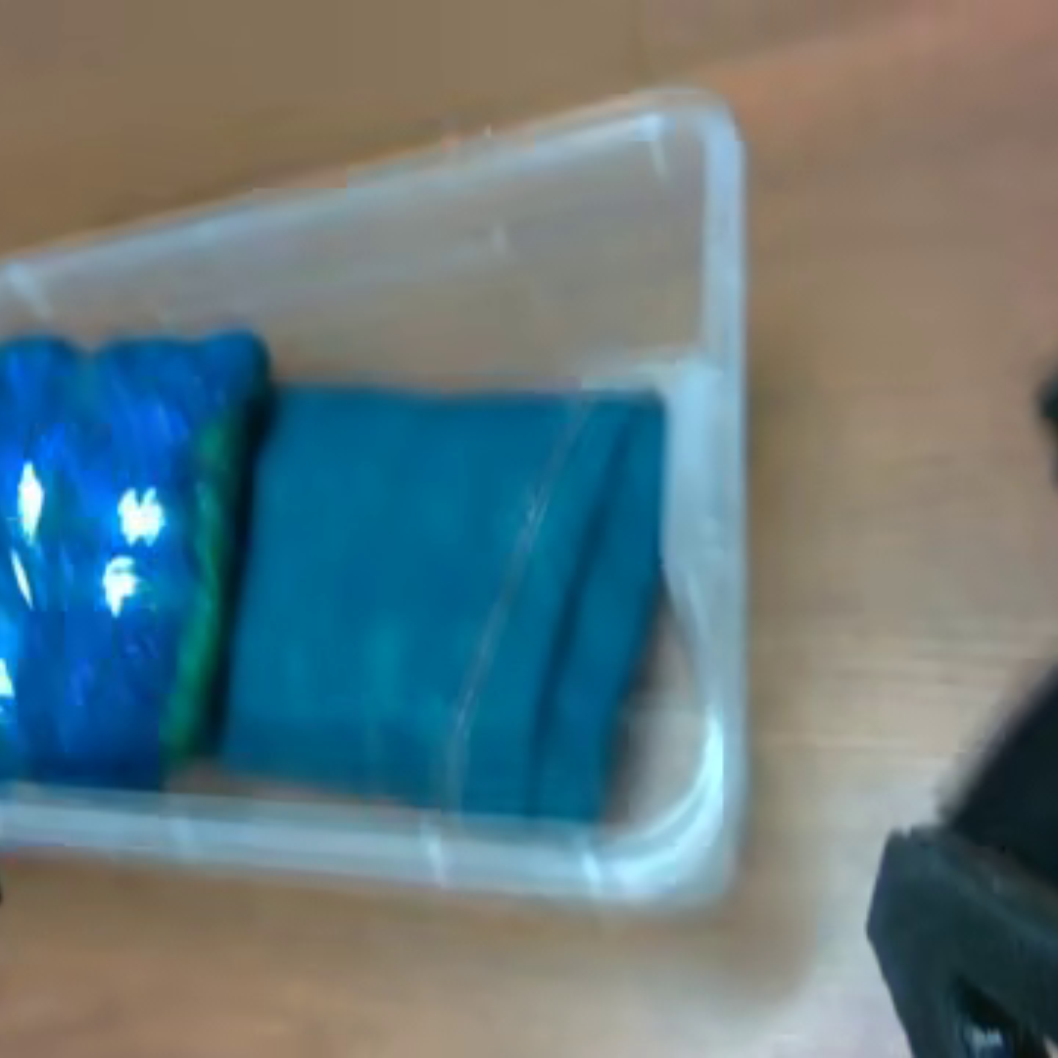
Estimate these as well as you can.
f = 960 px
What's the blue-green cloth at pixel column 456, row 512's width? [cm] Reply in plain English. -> The blue-green cloth at pixel column 456, row 512 is roughly 16.4 centimeters across.
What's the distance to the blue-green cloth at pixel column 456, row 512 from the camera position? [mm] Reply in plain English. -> The estimated depth of the blue-green cloth at pixel column 456, row 512 from the camera is 377 millimeters.
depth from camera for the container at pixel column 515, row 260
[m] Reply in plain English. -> Relative to the camera, the container at pixel column 515, row 260 sits at a depth of 0.422 meters.
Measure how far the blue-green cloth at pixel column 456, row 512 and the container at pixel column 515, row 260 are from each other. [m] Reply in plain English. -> The estimated distance from the container at pixel column 515, row 260 to the blue-green cloth at pixel column 456, row 512 is 0.124 meters.
